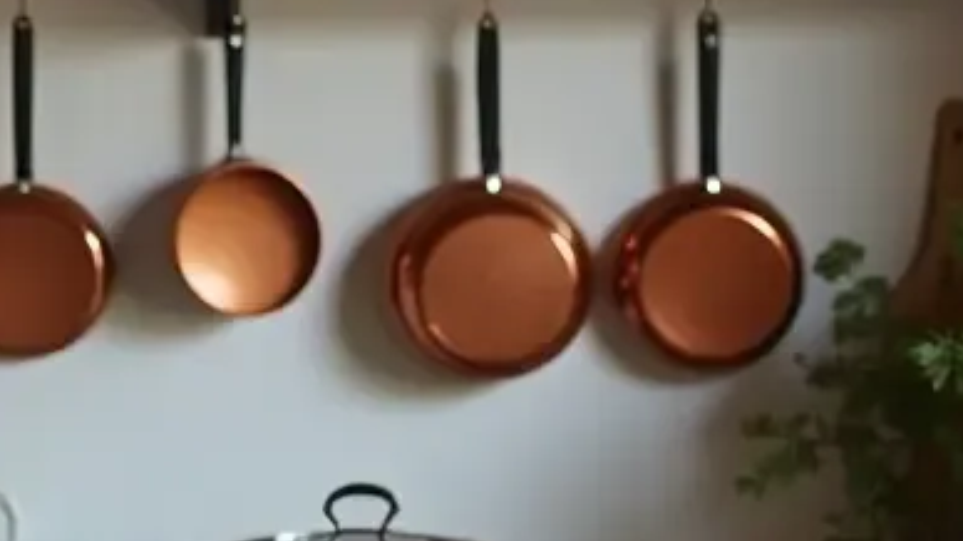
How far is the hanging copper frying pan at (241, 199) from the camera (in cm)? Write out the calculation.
Opposite edges: (222, 36), (313, 278)
Physical size ≈ 28.7 cm
Size in the image = √((313 - 222)² + (278 - 36)²) = 259 px
Focal length ≈ 2950 px
Depth = focal length · physical size / size in the image = 2950 · 28.7 / 259 = 326.9 cm
